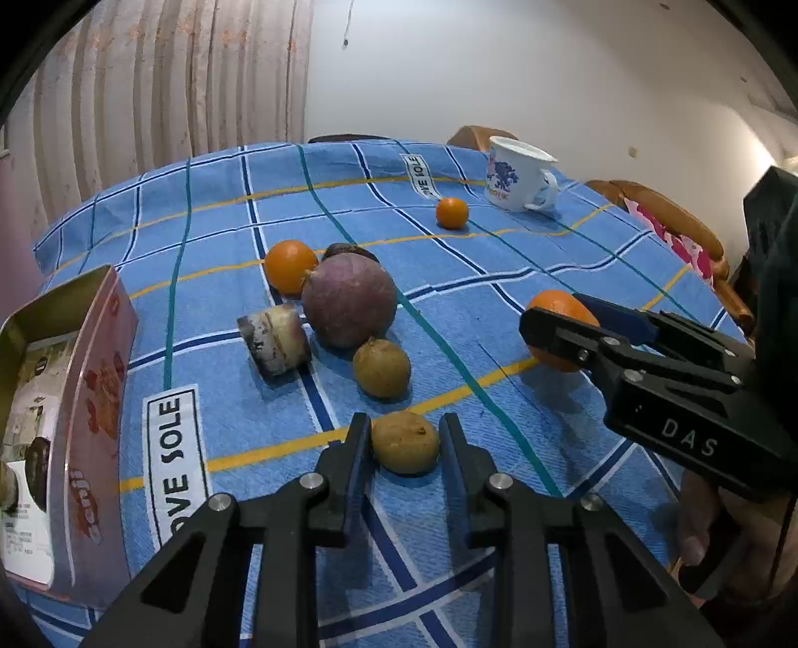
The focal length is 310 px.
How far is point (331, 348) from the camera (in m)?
0.165
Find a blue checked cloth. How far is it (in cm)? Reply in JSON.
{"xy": [184, 233], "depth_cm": 25.0}
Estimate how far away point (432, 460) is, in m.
0.113
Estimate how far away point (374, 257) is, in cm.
19.5
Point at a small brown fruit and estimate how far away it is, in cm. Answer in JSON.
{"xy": [405, 441], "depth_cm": 10.9}
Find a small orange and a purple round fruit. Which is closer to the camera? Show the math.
Small orange: at (287, 261), depth: about 18.0 cm
Purple round fruit: at (350, 293), depth: about 13.7 cm
Comparison: 13.7 < 18.0
Closer: purple round fruit
